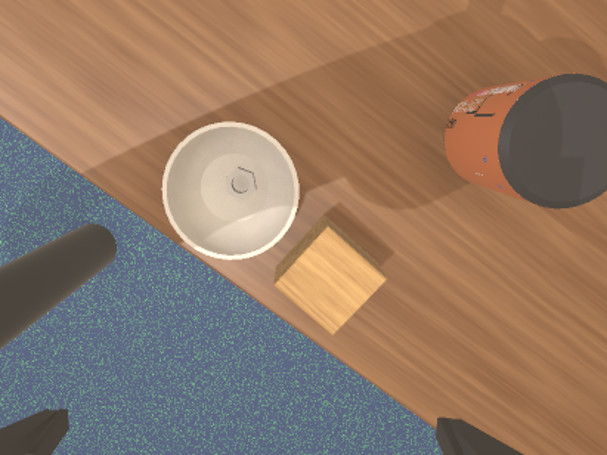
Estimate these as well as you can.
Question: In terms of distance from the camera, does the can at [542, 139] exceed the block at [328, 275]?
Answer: no

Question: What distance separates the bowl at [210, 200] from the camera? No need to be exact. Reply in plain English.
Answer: Along the camera's viewing axis, the bowl at [210, 200] is 17 inches out.

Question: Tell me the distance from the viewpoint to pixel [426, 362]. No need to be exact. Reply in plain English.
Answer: The range from the camera to pixel [426, 362] is 18 inches.

